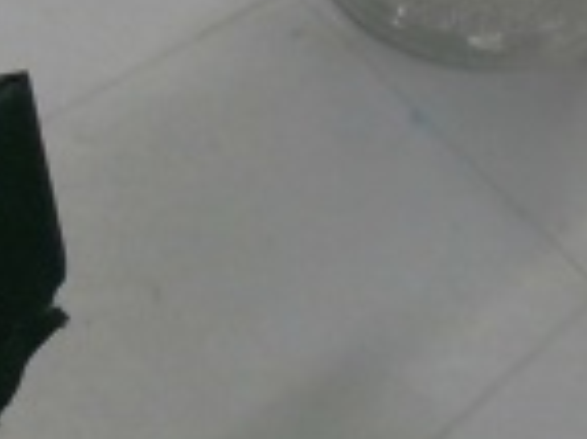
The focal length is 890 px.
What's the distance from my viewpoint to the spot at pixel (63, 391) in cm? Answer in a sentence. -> That's 14.9 centimetres.
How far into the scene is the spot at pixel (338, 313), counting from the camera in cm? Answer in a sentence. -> The spot at pixel (338, 313) sits about 15.4 centimetres away.
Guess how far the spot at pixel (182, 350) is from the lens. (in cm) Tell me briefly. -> Approximately 15.2 centimetres.
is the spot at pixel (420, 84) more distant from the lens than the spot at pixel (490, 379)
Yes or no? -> yes
